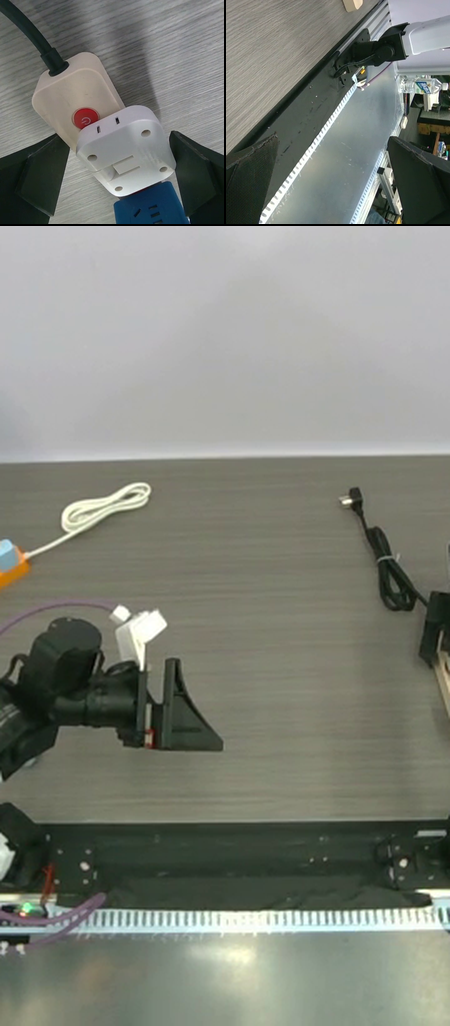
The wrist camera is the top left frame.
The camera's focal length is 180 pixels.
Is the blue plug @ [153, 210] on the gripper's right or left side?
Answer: My answer: right.
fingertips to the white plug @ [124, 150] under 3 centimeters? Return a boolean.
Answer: false
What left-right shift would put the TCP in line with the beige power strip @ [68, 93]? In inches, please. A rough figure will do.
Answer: Roughly 1 inch left.
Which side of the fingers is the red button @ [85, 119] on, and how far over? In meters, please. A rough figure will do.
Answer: 0.02 meters left or so.
